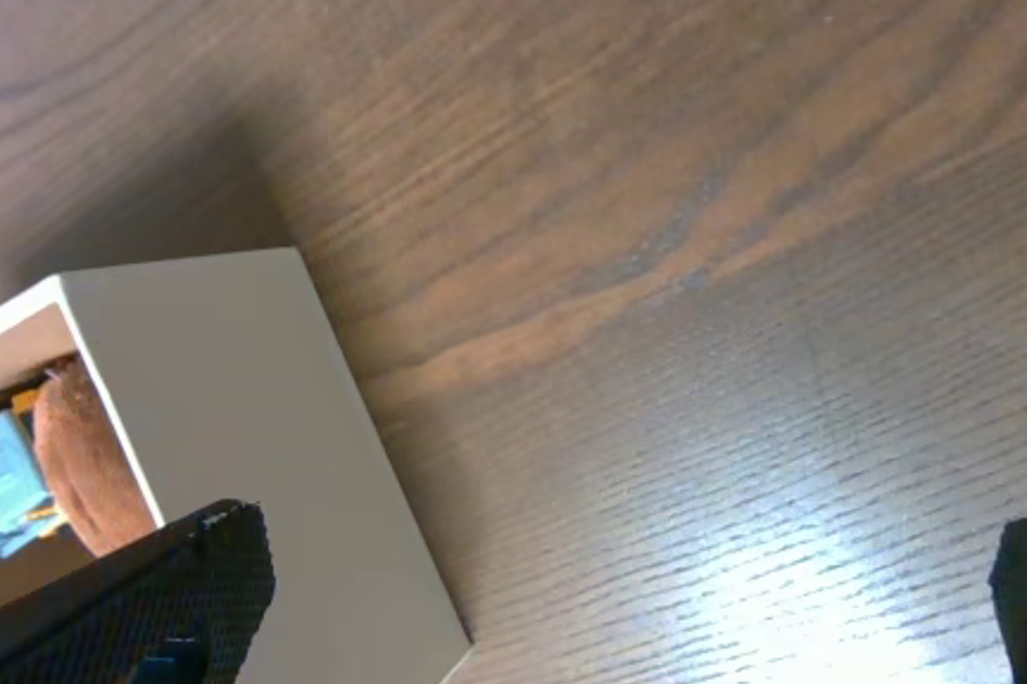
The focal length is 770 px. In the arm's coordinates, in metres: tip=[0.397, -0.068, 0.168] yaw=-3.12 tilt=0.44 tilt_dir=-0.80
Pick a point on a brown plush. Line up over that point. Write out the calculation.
Brown plush: pixel (79, 454)
Spot straight below the gripper: (789, 336)
Error right in the image ≈ -0.216 m
Error up in the image ≈ -0.037 m
Image right, in the arm's axes = (cos(yaw), sin(yaw)) = (cos(-3.12), sin(-3.12)) = (-1.000, -0.022)
Image up, in the arm's axes = (-sin(yaw), cos(yaw)) = (0.022, -1.000)
Move = error right × image right + error up × image up = -0.216 × (-1.000, -0.022) + (-0.037) × (0.022, -1.000) = (0.215, 0.042) m
New position = tip + move = (0.397, -0.068) + (0.215, 0.042) = (0.612, -0.026) m
Length of the move = √(0.215² + 0.042²) = 0.219 m
Lined up to begin with (within 0.02 m)? 0.219 ≥ 0.02, so no
